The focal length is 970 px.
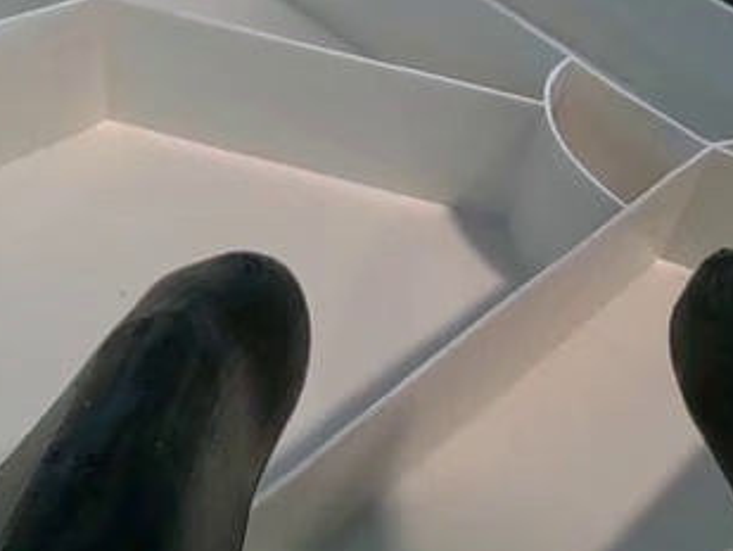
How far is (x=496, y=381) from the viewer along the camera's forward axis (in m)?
0.156

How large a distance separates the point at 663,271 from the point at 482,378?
0.173 feet

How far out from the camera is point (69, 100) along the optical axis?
7.73 inches

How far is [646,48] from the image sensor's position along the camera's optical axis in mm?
222

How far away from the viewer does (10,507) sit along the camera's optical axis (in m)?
0.063

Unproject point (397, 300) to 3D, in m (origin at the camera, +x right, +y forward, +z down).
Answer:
(0.006, 0.178, 0.004)

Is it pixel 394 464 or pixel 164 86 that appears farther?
pixel 164 86

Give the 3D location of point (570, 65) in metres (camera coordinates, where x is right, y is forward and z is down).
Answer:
(0.042, 0.194, -0.043)

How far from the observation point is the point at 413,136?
19.1 centimetres

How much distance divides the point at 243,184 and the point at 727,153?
3.77 inches

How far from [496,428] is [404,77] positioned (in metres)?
0.070

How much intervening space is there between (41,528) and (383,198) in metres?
0.142

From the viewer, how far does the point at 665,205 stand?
0.590 ft

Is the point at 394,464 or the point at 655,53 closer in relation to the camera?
the point at 394,464

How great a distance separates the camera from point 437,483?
148mm

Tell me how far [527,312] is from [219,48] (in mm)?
82

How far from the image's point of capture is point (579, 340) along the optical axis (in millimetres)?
170

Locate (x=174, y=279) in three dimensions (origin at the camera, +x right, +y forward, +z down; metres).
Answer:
(-0.018, 0.090, 0.000)

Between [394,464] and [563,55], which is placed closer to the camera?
[394,464]

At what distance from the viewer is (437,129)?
188 mm

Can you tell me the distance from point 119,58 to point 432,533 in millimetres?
114
